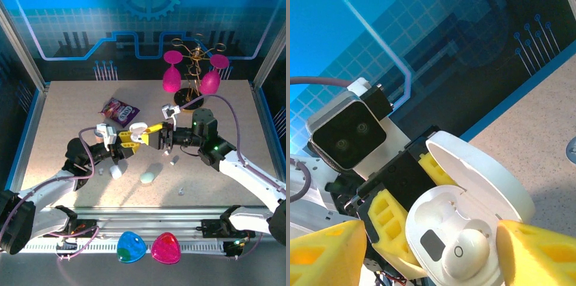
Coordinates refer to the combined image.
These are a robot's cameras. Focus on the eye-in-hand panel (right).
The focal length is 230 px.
Which way to the earbud near column 465, row 253 from the tool tip, left or right? -> Right.
Please report the distance between the fingertips and the case near column 437, row 224. -> 2.4 cm.
Up or down from the gripper's aim in the wrist cam: how far to the earbud near column 465, row 253? -> Down by 0.8 cm.
